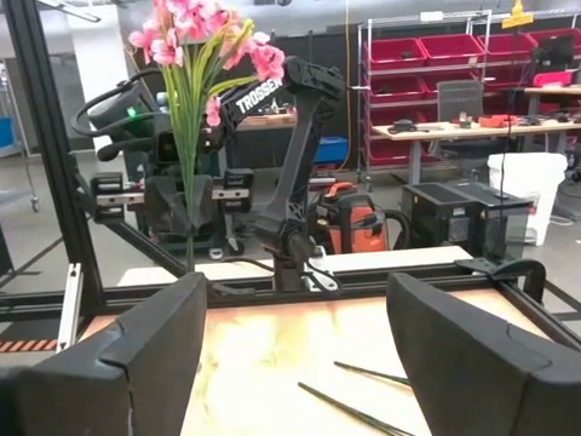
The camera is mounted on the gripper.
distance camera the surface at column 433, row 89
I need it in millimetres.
3954

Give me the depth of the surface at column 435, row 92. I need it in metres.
3.861

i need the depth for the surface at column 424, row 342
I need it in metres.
0.086

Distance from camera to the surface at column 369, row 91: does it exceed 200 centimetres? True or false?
true

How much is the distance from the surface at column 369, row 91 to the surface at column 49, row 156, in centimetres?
380.1

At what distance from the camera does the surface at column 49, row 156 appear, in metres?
0.591

